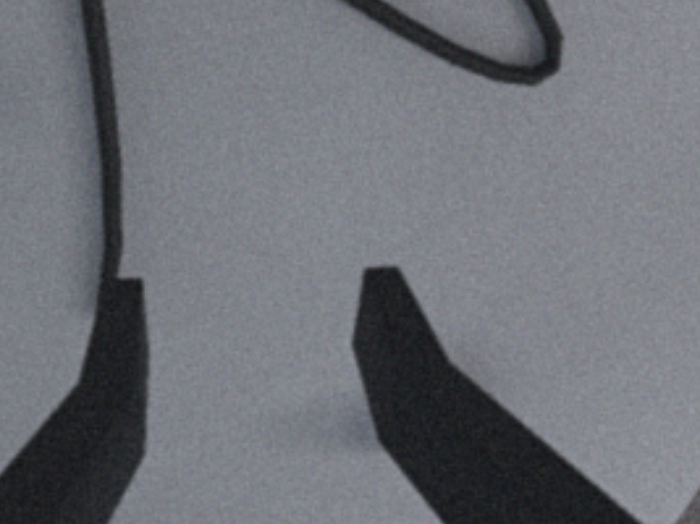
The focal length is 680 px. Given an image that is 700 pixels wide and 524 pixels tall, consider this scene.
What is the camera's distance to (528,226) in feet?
0.747

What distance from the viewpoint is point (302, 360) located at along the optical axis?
0.793ft

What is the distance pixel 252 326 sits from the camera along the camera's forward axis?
0.226m

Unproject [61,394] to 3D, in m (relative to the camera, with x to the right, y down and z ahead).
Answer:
(-0.102, 0.051, 0.229)

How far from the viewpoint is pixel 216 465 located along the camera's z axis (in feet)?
0.894

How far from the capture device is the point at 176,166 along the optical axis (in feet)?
0.596

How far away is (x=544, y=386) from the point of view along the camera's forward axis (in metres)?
0.290

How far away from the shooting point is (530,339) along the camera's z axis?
26.6cm

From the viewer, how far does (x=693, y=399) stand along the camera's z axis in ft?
1.121

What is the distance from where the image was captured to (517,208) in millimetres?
221
